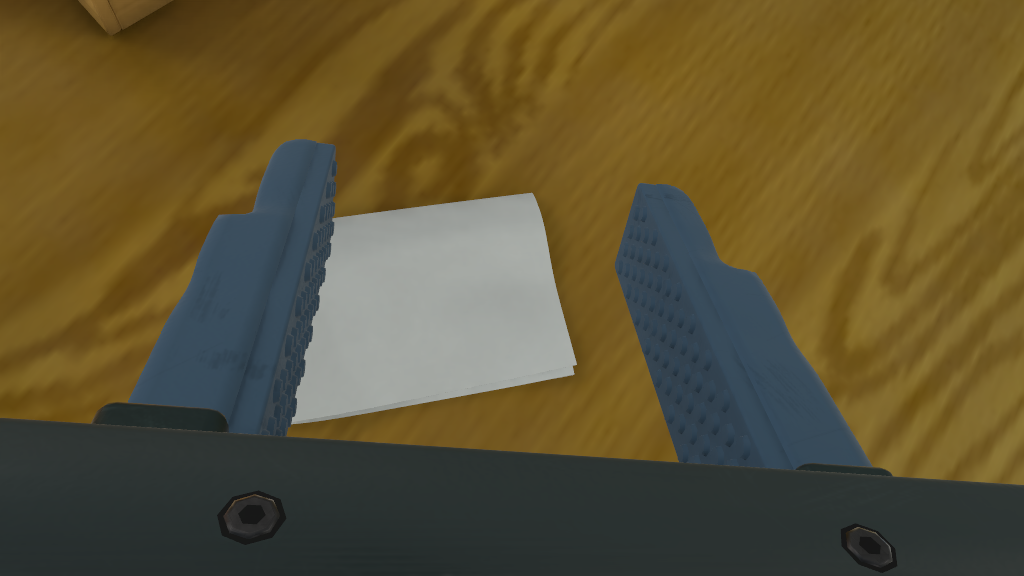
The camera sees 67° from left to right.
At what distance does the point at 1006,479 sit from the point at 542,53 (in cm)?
24.6

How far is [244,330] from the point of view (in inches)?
3.68

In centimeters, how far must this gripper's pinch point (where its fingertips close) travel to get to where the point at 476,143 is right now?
15.1

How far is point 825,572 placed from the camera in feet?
0.206

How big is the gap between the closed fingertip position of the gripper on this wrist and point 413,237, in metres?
0.126

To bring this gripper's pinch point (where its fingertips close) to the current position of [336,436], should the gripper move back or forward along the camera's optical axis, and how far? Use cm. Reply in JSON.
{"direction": "forward", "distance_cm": 10.6}

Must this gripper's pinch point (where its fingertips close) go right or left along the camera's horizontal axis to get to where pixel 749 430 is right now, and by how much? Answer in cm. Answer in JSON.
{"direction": "right", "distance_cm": 3.5}

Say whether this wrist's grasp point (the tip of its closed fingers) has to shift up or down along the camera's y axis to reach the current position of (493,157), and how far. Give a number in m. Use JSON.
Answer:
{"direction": "up", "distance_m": 0.034}

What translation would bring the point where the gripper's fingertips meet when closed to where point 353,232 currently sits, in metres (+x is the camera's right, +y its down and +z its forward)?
(-0.050, -0.004, 0.119)

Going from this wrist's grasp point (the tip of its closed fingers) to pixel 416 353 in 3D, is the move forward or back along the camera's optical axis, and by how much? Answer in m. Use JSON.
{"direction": "forward", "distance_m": 0.116}

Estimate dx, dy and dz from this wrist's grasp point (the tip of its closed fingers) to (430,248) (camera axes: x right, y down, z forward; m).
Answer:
(-0.023, 0.002, 0.123)

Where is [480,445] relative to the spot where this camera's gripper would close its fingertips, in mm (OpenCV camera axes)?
(-5, 70, 114)

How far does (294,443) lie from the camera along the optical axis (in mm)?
64

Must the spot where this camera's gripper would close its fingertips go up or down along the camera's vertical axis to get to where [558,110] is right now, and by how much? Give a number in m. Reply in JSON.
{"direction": "up", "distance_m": 0.055}

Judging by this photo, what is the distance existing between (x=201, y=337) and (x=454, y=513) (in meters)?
0.046

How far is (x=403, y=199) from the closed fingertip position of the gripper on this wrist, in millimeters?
139

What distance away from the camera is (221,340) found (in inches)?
3.59

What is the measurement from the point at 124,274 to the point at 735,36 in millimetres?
260

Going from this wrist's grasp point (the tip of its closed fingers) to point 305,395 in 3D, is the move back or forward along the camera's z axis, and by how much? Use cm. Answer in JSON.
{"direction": "forward", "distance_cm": 10.0}

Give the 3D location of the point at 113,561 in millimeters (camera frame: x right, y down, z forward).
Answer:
(-27, 19, 53)
